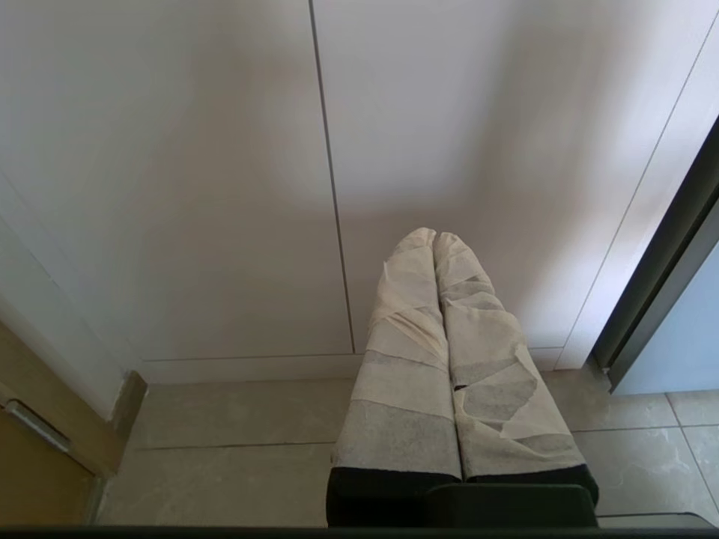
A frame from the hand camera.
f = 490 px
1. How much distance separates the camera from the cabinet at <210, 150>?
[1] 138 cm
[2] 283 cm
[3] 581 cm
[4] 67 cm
4
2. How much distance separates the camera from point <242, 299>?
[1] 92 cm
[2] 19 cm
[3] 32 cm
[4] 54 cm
1
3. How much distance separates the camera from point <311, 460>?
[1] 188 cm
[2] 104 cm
2
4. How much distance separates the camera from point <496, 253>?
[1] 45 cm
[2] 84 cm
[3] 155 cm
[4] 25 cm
2
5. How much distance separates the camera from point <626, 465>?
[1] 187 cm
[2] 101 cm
2
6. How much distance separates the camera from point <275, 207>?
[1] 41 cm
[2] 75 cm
2
